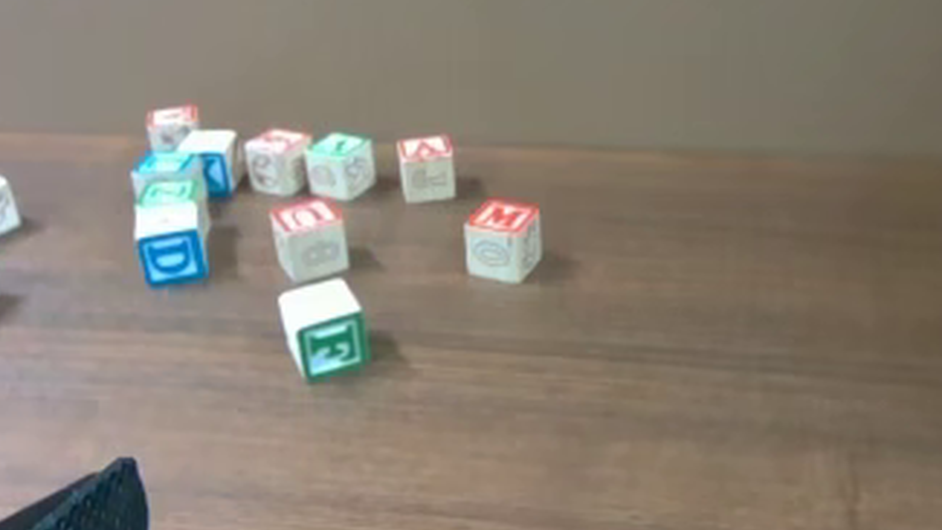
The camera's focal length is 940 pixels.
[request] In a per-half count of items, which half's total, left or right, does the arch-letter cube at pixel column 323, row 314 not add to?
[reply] right
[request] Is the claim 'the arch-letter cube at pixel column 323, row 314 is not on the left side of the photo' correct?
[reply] no
